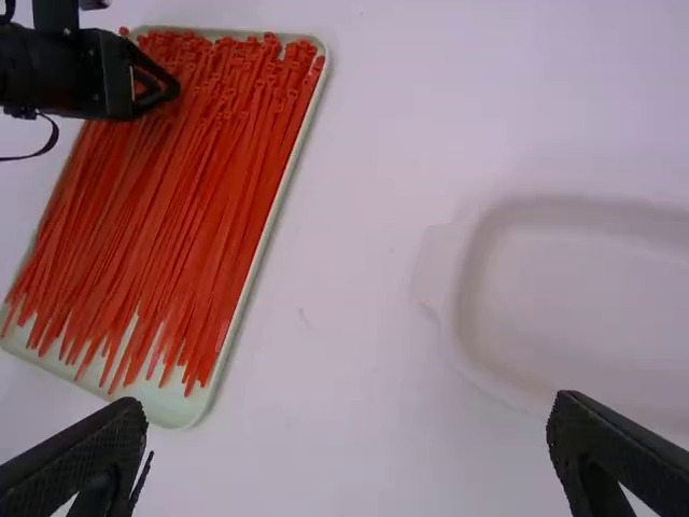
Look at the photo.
Tell me the distance from the viewpoint to the shallow white container @ (x=571, y=303). Give it in inches. It's 11.4 in away.
Depth reading at the spot at (x=603, y=218)? Give it in inches. Around 11.2 in.
I want to know how far the shallow white container @ (x=571, y=303) is from the spot at (x=603, y=218). Give it in inches. Looks like 2.4 in.
Let me know the depth of the spot at (x=582, y=73). Give it in inches. 12.9 in or so.
Which is farther away in this picture, the spot at (x=388, y=49) or the spot at (x=438, y=277)? Probably the spot at (x=388, y=49).
